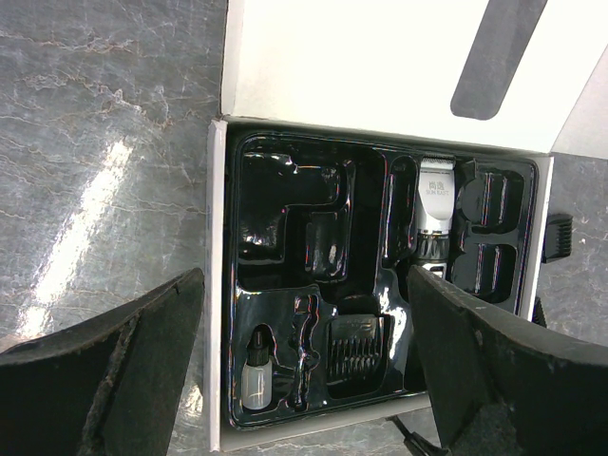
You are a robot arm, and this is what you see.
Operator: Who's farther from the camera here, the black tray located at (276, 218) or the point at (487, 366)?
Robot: The black tray located at (276, 218)
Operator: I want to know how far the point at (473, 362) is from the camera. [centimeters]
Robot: About 8.9 cm
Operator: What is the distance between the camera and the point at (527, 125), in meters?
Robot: About 0.279 m
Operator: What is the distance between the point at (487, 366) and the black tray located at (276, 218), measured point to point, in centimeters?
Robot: About 20.9 cm
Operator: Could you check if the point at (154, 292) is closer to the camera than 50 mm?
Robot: No
